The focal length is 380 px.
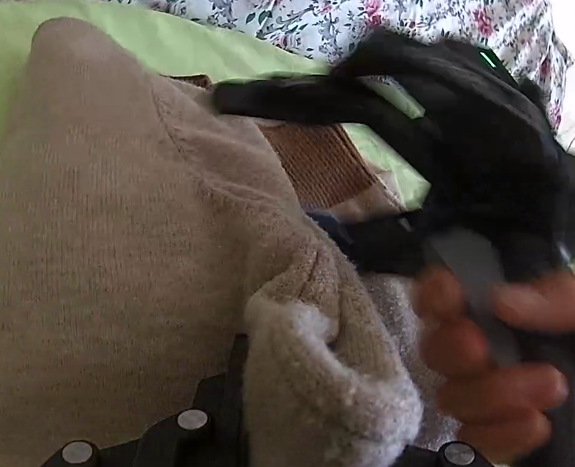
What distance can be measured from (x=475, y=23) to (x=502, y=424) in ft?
1.96

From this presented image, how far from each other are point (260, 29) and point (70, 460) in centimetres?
41.6

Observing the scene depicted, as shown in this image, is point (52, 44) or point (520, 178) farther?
point (52, 44)

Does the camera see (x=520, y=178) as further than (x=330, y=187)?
No

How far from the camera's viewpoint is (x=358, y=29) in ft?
1.38

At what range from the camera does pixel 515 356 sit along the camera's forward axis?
4.47 inches

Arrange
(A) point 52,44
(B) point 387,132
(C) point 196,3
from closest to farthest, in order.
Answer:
(B) point 387,132
(A) point 52,44
(C) point 196,3

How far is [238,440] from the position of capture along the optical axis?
2.91 inches

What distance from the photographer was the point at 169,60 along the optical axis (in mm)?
302

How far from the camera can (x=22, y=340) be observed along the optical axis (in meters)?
0.11

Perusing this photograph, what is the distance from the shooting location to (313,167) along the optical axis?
300 mm

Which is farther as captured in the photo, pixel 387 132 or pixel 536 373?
pixel 387 132

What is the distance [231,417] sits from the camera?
8.0cm

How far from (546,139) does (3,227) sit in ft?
0.74

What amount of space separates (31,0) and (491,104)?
1.283ft

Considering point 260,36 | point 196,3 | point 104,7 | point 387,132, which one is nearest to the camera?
point 387,132

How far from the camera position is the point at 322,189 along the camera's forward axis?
0.30 meters

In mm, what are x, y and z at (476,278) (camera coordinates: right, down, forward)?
(70, 16, 128)

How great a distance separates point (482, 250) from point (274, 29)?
0.35 m

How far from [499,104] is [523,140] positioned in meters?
0.02

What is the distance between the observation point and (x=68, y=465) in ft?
0.19

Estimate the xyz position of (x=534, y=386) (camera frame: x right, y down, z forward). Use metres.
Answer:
(0.087, 0.052, 0.103)

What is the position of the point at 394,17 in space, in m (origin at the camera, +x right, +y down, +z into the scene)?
(0.144, -0.288, 0.431)
